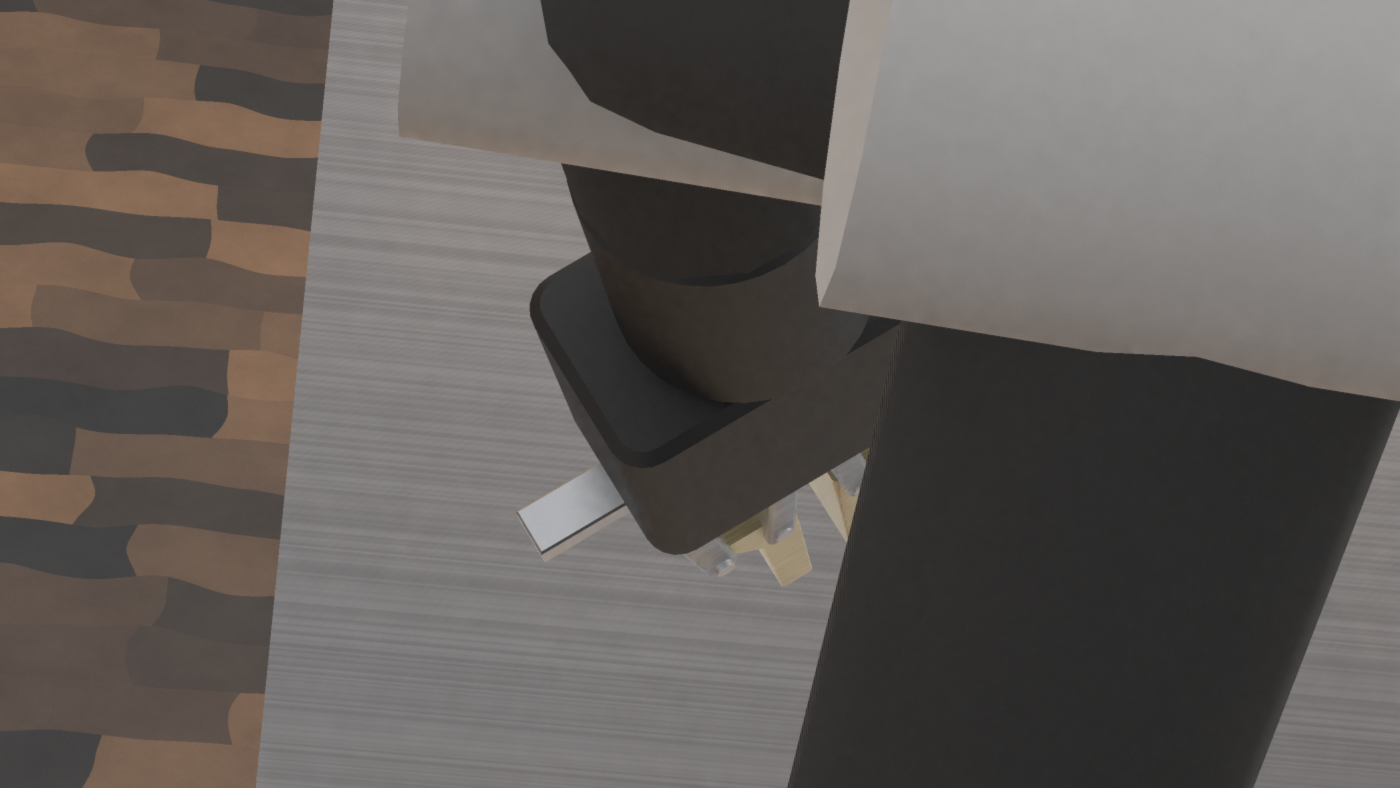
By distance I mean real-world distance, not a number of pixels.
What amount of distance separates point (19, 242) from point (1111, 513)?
2.08m

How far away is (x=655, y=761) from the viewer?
3.817 feet

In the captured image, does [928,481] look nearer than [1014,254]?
No

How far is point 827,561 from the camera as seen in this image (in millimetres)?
1112

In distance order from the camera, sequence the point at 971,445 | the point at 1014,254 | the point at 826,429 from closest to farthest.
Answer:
the point at 1014,254 < the point at 971,445 < the point at 826,429

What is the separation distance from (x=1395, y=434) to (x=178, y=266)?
4.618 ft

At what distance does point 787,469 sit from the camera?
0.73 meters

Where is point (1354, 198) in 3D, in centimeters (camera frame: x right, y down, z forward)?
(5.6, -1.7, 31.6)

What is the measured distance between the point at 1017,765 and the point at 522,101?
0.652 ft

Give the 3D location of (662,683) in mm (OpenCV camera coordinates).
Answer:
(-12, 90, 1142)

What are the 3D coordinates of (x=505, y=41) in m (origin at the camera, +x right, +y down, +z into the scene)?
(-0.029, -0.053, 0.547)

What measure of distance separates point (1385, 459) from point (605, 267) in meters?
0.49

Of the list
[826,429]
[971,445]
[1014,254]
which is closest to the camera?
[1014,254]

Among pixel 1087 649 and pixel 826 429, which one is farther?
pixel 826 429

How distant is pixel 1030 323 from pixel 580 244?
70.2 centimetres

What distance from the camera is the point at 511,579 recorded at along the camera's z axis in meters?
1.11

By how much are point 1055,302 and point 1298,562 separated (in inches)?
2.14

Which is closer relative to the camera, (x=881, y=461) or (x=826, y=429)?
(x=881, y=461)

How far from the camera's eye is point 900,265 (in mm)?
327

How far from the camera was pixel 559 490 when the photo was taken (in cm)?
75.5

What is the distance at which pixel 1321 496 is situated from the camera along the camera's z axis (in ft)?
1.18

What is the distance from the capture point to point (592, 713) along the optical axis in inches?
45.25

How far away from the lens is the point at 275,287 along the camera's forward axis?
2378 mm
